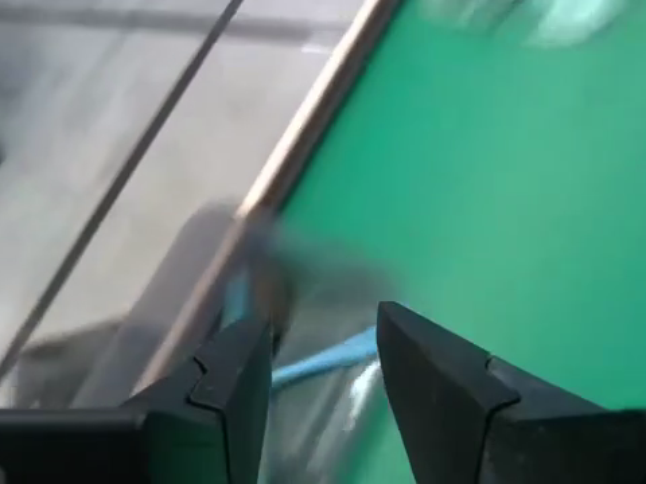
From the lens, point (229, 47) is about 179 cm away.
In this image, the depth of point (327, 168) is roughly 35 cm.
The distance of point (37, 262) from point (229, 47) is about 118 cm.
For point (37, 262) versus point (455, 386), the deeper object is point (37, 262).
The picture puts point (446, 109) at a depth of 34 cm.
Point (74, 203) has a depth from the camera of 171 cm.
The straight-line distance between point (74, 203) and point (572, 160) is 185 cm.
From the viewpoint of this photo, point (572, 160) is 29 cm away.
